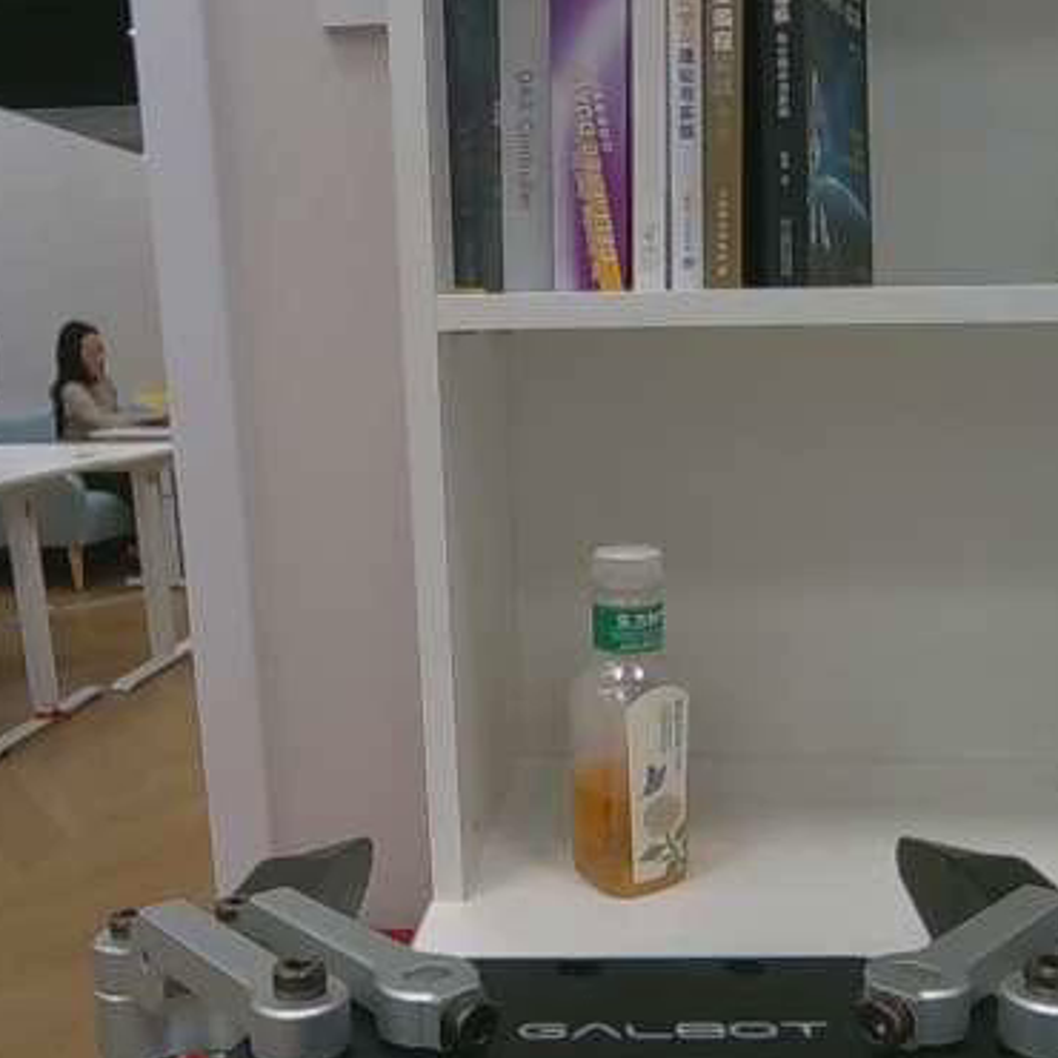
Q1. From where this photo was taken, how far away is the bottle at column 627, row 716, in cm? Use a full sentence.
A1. From the viewpoint of this photo, the bottle at column 627, row 716 is 63.5 cm away.

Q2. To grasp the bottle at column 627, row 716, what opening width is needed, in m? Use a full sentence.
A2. From the image, the width of the bottle at column 627, row 716 is estimated at 0.066 m.

